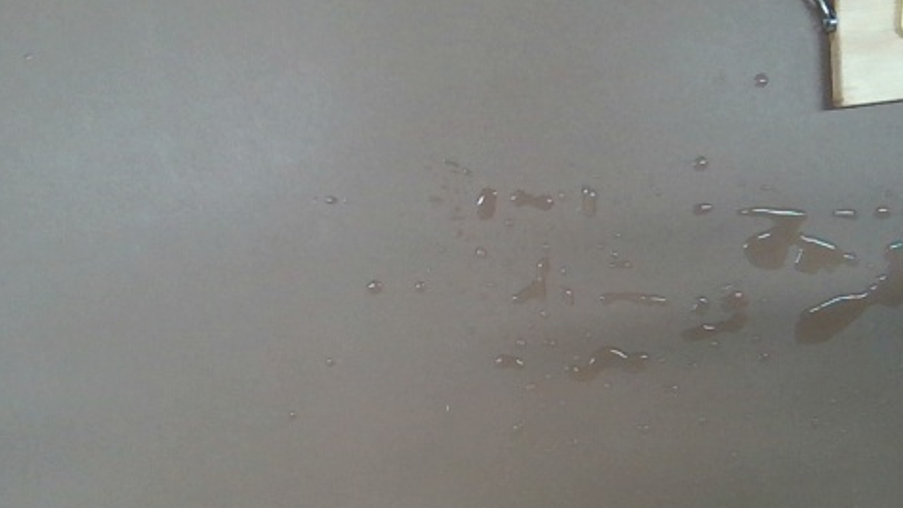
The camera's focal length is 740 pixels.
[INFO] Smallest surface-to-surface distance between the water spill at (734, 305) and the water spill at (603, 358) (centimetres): 3
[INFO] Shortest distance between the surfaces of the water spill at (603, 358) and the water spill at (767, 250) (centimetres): 11
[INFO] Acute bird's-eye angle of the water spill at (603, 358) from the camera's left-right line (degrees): 10
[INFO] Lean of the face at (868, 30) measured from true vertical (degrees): 86
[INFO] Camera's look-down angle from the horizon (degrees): 83
